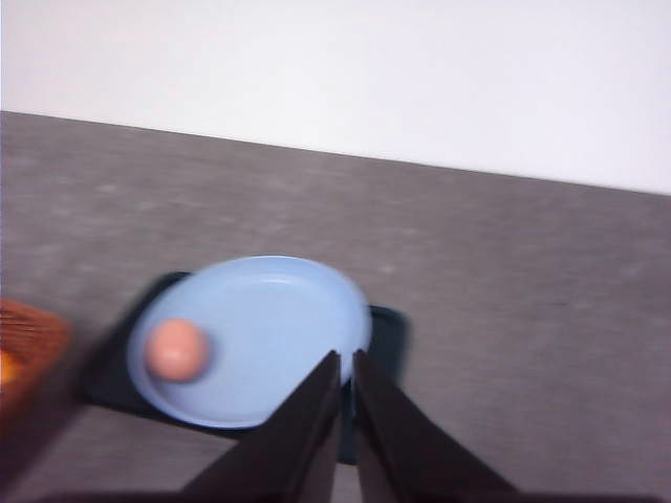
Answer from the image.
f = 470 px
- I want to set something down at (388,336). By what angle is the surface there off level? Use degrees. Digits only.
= 8
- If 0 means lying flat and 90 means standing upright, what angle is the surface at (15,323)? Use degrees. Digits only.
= 67
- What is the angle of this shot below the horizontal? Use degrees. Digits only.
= 37
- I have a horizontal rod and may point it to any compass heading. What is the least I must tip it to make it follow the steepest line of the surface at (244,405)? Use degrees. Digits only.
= 2
